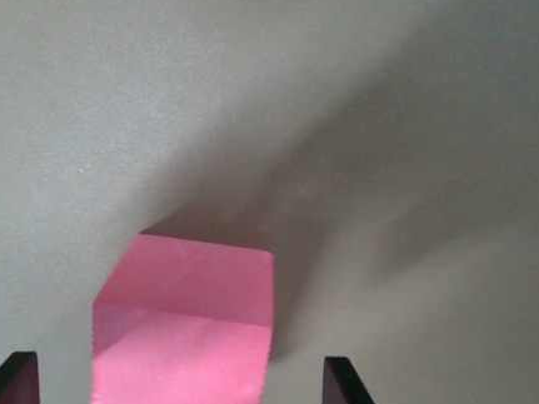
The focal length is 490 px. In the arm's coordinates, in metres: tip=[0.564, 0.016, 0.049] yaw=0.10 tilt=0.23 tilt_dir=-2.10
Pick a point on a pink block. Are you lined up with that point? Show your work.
Pink block: pixel (184, 310)
Going straight down, the gripper lands at: (181, 381)
Offset right in the image ~ 0.002 m
Offset up in the image ~ 0.027 m
Image right, in the arm's axes = (cos(yaw), sin(yaw)) = (cos(0.10), sin(0.10)) = (0.995, 0.100)
Image up, in the arm's axes = (-sin(yaw), cos(yaw)) = (-0.100, 0.995)
Move = offset right * image right + offset up * image up = 0.002 * (0.995, 0.100) + 0.027 * (-0.100, 0.995) = (-0.001, 0.027) m
Goal = tip + move = (0.564, 0.016) + (-0.001, 0.027) = (0.563, 0.043) m
Distance to move = sqrt((-0.001)**2 + 0.027**2) = 0.027 m
Lined up (within 0.02 m)? 0.027 >= 0.02, so no
